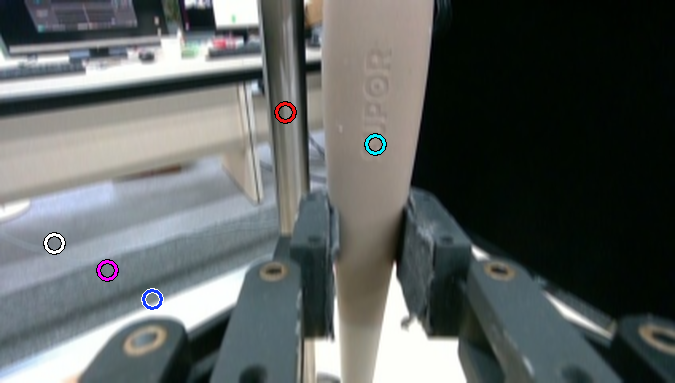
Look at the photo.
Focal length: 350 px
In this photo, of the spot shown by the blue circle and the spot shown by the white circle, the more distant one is the spot shown by the white circle.
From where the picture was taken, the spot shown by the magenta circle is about 150.4 centimetres away.
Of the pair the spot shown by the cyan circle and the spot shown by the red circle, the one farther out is the spot shown by the red circle.
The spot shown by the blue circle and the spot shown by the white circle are 71.2 centimetres apart.
